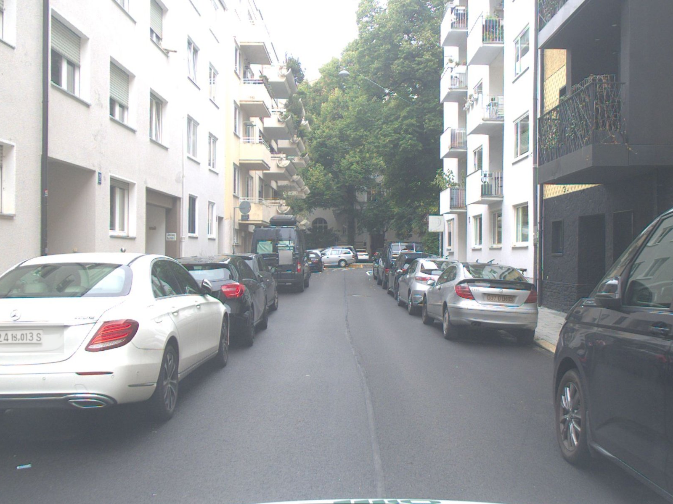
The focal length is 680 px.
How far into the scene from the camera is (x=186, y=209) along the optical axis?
24407 millimetres

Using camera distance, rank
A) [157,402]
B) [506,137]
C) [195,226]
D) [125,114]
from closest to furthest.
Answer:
[157,402]
[125,114]
[506,137]
[195,226]

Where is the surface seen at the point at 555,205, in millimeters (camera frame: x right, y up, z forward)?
(6022, 1233, 18538)

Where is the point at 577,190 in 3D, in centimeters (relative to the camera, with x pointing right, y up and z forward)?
(605, 149, 1689)

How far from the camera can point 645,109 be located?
11757 mm

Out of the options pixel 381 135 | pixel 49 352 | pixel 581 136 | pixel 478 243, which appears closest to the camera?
pixel 49 352

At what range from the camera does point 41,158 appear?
13.1 m

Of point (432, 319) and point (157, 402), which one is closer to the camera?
point (157, 402)

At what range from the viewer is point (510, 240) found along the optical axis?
76.7ft

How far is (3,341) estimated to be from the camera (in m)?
5.11

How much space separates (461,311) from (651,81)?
16.7 ft

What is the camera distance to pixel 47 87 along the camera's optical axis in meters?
13.1

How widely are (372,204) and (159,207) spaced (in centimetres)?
5004

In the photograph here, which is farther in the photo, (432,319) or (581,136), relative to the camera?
(432,319)

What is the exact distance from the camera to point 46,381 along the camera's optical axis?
512 cm

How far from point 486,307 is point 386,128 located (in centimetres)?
3037

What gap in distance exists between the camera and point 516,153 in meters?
22.9

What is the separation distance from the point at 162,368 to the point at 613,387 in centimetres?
360

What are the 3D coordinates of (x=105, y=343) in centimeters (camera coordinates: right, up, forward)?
(-179, -67, 530)

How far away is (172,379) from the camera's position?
6205 mm

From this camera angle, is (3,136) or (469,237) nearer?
(3,136)

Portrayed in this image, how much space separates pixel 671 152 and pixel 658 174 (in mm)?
576

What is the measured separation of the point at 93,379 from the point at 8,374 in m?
0.62
